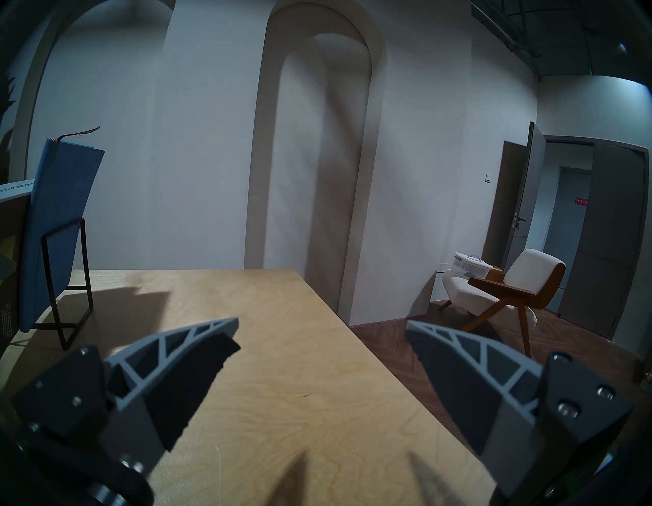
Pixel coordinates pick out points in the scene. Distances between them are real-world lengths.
**What's the straight distance from the spot at (316, 384) over to the spot at (433, 88)?**
208 cm

**Could you estimate how far the spot at (433, 88) is from the camera?**
164 cm

**Which one is more distant from the lens: the spot at (471, 210) or the spot at (316, 384)?**
The spot at (471, 210)

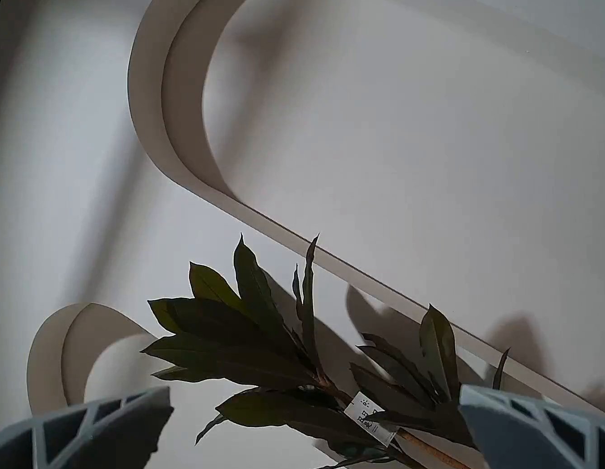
**What's the straight distance from the spot at (170, 108) over to the tall dark-leaved plant seen at (316, 387)?**
111 cm

**Could you estimate how far the tall dark-leaved plant seen at (316, 387) is from the camera?**
105 cm

**Which one is more distant from the lens: the spot at (24, 9) or the spot at (476, 74)?**
The spot at (24, 9)

